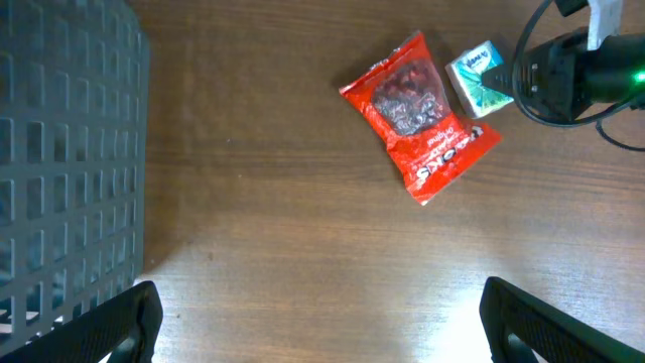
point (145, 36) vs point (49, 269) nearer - point (49, 269)
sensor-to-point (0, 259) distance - 198 mm
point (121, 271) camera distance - 355 mm
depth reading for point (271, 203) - 408 mm
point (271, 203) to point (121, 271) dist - 180 mm
